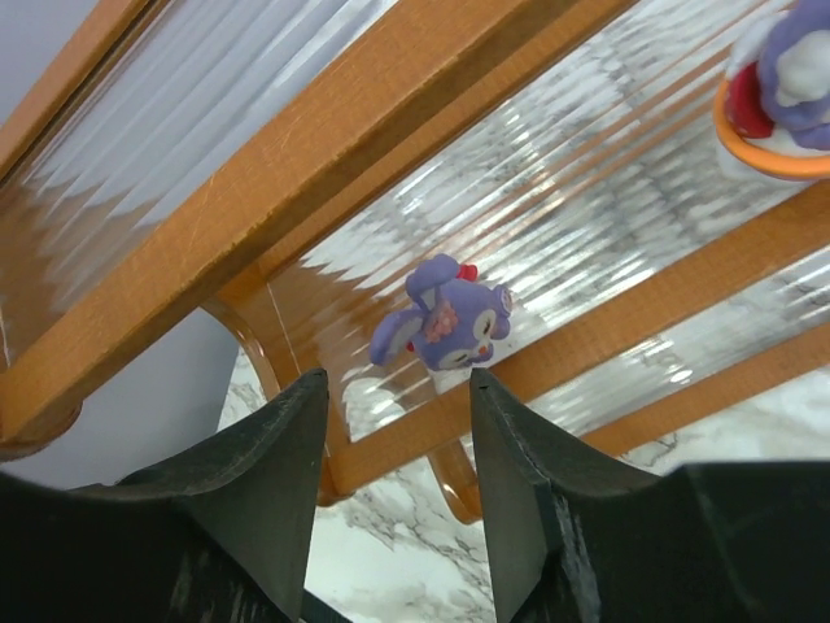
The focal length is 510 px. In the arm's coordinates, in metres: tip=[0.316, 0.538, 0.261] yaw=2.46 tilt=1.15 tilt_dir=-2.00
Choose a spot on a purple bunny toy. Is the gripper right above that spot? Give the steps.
Purple bunny toy: pixel (444, 325)
Spot straight below the gripper: (576, 404)
Offset right in the picture ≈ 0.004 m
Offset up in the picture ≈ 0.021 m
Picture right, in the arm's axes = (cos(yaw), sin(yaw)) = (cos(2.46), sin(2.46)) = (-0.777, 0.630)
Picture up, in the arm's axes = (-sin(yaw), cos(yaw)) = (-0.630, -0.777)
Move = offset right × picture right + offset up × picture up = 0.004 × (-0.777, 0.630) + 0.021 × (-0.630, -0.777) = (-0.016, -0.014) m
Goal = tip + move = (0.316, 0.538) + (-0.016, -0.014) = (0.300, 0.524) m
Length of the move = √((-0.016)² + (-0.014)²) = 0.021 m
Lined up (within 0.02 m)? 0.021 ≥ 0.02, so no
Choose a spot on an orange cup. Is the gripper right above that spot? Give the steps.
Orange cup: pixel (786, 165)
Spot straight below the gripper: (576, 404)
Offset right in the picture ≈ 0.107 m
Offset up in the picture ≈ 0.059 m
Picture right, in the arm's axes = (cos(yaw), sin(yaw)) = (cos(2.46), sin(2.46)) = (-0.777, 0.630)
Picture up, in the arm's axes = (-sin(yaw), cos(yaw)) = (-0.630, -0.777)
Move = offset right × picture right + offset up × picture up = 0.107 × (-0.777, 0.630) + 0.059 × (-0.630, -0.777) = (-0.120, 0.022) m
Goal = tip + move = (0.316, 0.538) + (-0.120, 0.022) = (0.196, 0.560) m
Length of the move = √((-0.120)² + 0.022²) = 0.122 m
Lined up (within 0.02 m)? 0.122 ≥ 0.02, so no
